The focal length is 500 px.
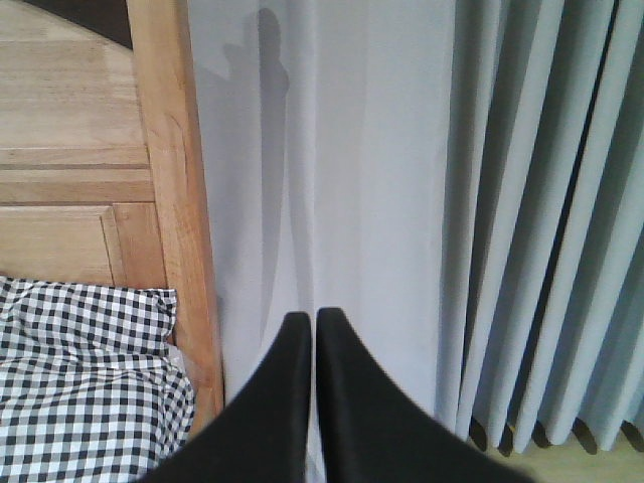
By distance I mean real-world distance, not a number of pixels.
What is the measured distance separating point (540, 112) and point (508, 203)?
0.582 feet

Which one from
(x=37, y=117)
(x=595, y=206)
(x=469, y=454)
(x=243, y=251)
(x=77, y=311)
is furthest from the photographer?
(x=595, y=206)

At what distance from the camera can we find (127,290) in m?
0.79

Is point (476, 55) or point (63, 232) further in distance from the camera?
point (476, 55)

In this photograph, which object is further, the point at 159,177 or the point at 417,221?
the point at 417,221

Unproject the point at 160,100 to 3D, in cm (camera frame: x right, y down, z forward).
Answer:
(-20.2, -16.1, 66.9)

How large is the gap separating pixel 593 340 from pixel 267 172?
2.613 ft

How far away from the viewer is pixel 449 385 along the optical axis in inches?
43.70

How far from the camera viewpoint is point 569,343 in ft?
3.67

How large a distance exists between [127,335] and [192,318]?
0.10m

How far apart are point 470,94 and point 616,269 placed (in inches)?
19.13

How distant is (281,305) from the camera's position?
906 mm

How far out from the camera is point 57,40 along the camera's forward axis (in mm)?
652

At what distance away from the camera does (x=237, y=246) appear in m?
0.88

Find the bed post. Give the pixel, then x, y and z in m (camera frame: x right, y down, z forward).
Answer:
(172,201), at (-0.202, -0.027, 0.727)

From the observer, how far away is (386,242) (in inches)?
34.05

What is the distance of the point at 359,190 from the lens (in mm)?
838

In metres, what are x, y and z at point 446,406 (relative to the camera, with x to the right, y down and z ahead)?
(0.305, 0.421, 1.137)
